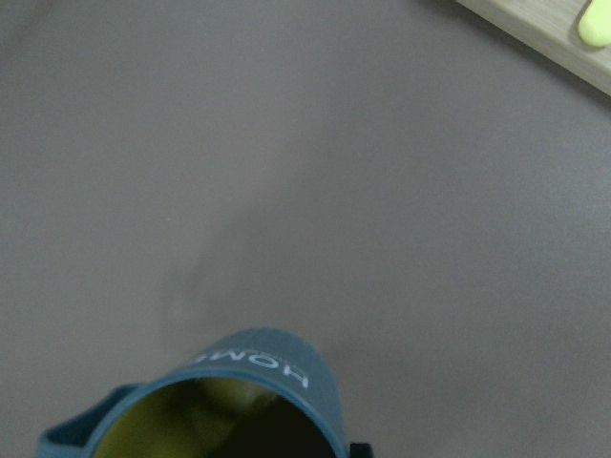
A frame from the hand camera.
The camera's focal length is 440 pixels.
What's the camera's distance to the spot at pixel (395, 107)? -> I'd say 0.275 m.
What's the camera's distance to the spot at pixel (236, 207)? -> I'd say 0.276 m.
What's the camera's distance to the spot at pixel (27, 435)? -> I'd say 0.265 m.
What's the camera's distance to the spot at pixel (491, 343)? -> I'd say 0.243 m.
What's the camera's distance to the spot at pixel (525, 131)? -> I'd say 0.262 m.
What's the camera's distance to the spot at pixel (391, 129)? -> I'd say 0.273 m.
